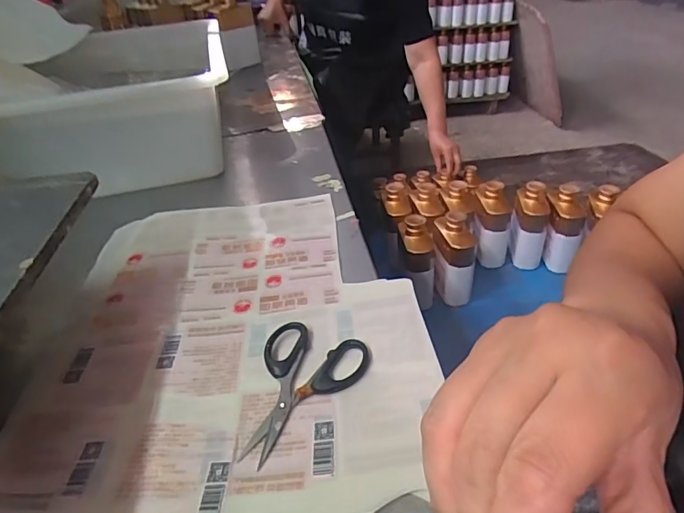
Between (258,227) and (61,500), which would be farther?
(258,227)

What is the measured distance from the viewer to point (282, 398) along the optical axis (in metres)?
0.352

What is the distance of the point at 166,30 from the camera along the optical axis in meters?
1.008

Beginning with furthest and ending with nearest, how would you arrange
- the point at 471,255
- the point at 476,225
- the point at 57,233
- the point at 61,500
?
the point at 476,225 > the point at 471,255 > the point at 57,233 > the point at 61,500

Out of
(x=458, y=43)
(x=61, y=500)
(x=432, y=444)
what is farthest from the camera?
(x=458, y=43)

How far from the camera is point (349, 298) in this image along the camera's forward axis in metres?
0.433

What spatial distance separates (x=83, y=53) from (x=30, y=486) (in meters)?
0.948

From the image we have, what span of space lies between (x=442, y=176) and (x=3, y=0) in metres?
1.094

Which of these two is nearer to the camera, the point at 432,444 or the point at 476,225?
the point at 432,444

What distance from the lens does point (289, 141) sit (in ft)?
2.588

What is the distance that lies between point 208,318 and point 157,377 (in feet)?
0.235

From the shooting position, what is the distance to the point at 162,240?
55.4 centimetres

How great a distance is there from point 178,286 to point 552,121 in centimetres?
248.5

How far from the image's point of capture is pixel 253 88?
3.577 ft

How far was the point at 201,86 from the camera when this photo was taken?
592mm

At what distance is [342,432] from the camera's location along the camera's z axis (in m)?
0.322

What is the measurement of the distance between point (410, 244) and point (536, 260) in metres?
0.320

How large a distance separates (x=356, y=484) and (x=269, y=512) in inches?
2.13

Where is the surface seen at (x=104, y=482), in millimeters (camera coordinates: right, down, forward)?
(-152, 145, 311)

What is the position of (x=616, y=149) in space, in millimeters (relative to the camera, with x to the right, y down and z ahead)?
(1103, -427, 1864)

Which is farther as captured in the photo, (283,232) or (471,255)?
(471,255)

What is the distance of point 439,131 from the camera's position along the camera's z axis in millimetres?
1455

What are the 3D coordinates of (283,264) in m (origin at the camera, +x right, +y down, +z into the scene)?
(-0.059, 0.009, 0.493)
